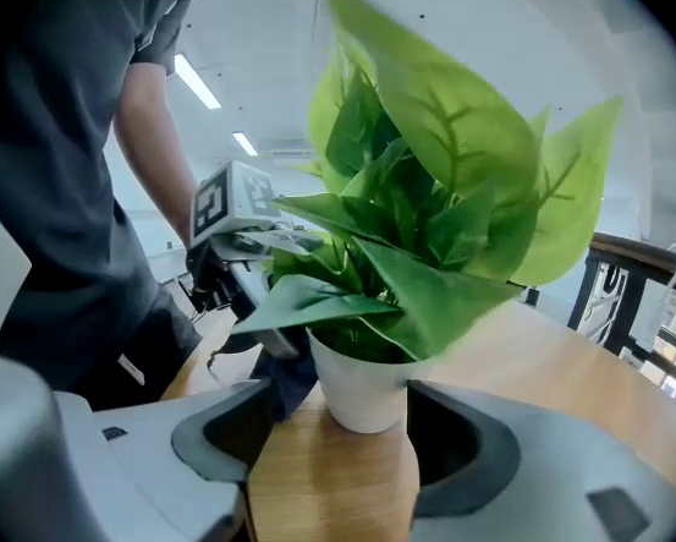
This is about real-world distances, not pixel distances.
From the spot at (202, 228) to the spot at (276, 179) it is 5.519 m.
From the look of it, the spot at (212, 237) is 0.149 m from the camera.
Along the camera's viewing axis, the spot at (295, 121) is 3.457 m out.
When the spot at (196, 262) and the spot at (276, 179) are compared by distance to the camera, the closer is the spot at (196, 262).
The camera sees the spot at (218, 220) at a depth of 0.150 m.
